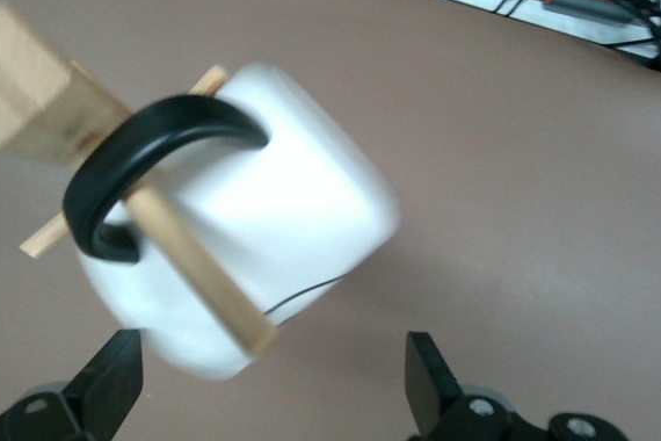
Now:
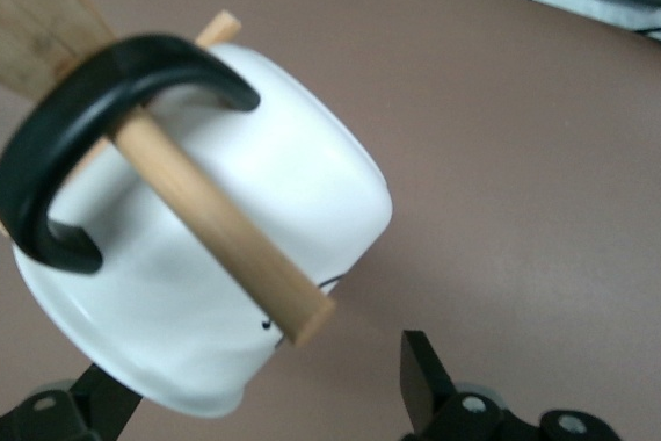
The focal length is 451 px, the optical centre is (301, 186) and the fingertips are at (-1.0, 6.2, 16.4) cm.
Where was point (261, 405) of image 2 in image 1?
[264, 391]
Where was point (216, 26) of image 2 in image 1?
[210, 76]
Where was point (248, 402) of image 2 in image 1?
[250, 384]
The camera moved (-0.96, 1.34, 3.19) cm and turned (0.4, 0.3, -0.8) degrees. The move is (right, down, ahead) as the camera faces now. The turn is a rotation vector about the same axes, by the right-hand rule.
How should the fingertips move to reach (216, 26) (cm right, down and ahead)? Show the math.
Match in image 1: (210, 76)
Lens distortion: small
With the camera's turn undone = (210, 76) rotated by (-0.4, -0.3, 0.8) degrees = (209, 78)
Shift in y = 78 − 26 = 52 px
Pixels from centre = 78 − 186 = -108 px
Depth = (focal length × move down − pixels from centre × move ahead) / shift = (451 × 1.34 − (-108) × 3.19) / 52 = (604.34 − (-344.52)) / 52 = 948.86 / 52 = 18.2 cm
Right of the camera = (x − centre x) × depth / focal length = (216 − 301) × 18.2 / 451 = -3.4 cm
Down from the camera = (y − centre y) × depth / focal length = (26 − 186) × 18.2 / 451 = -6.5 cm
Offset = (right, down, depth) − fingertips = (-3.4, -6.5, 18.2) − (-1.0, 6.2, 16.4) = (-2.4, -12.7, 1.8) cm
Would the fingertips close on that exact spot? no
